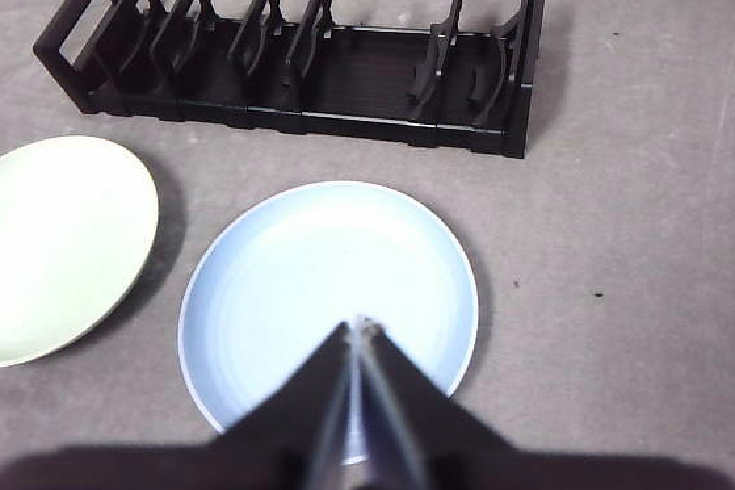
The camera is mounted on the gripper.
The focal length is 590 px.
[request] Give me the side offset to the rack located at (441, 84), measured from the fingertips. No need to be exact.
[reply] Right 0.06 m
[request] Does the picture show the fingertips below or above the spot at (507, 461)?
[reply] Above
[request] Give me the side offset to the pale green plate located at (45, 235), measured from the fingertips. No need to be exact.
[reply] Left 0.26 m
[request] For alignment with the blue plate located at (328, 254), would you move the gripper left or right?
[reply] Left
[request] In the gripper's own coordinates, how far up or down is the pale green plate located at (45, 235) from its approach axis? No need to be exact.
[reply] Down 0.11 m
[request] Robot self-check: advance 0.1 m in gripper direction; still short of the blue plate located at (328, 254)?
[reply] Yes
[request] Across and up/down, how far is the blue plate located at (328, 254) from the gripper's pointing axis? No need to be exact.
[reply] Left 0.03 m, down 0.11 m
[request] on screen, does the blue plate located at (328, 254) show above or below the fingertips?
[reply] Above
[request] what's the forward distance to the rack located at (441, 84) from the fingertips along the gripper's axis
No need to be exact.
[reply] 0.34 m
